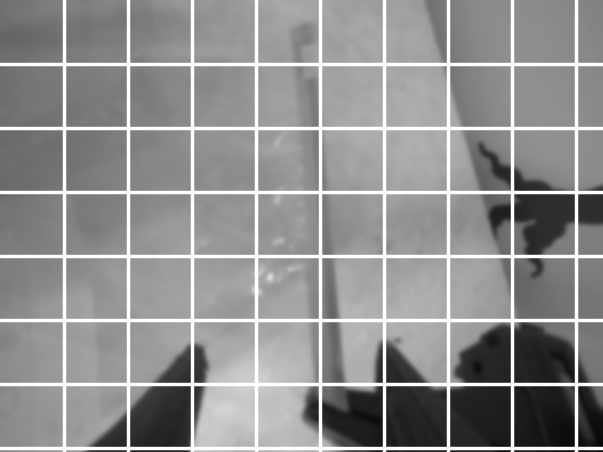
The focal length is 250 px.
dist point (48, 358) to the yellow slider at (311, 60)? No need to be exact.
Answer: Looks like 9 inches.
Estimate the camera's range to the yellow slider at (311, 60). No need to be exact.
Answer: Maybe 5 inches.
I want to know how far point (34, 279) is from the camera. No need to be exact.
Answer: It's roughly 6 inches from the lens.
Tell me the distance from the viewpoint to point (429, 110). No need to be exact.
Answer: I'd say 16 inches.
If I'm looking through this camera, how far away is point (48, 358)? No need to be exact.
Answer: About 6 inches.
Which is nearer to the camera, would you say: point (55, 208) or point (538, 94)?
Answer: Looks like point (55, 208).
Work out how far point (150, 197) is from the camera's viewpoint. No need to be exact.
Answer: Estimated at 7 inches.
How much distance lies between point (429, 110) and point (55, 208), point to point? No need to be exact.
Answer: Roughly 18 inches in a straight line.
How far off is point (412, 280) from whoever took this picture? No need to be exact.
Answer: Roughly 13 inches from the viewpoint.
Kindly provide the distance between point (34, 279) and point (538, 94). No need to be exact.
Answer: 25 inches
